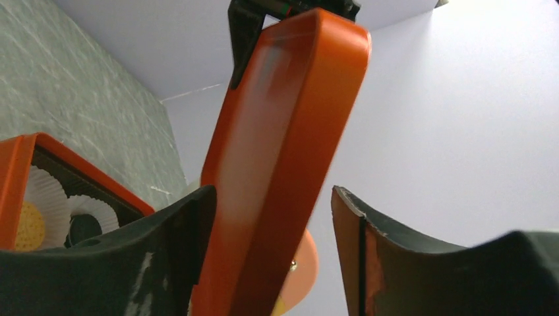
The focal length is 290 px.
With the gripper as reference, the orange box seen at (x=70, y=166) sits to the left.
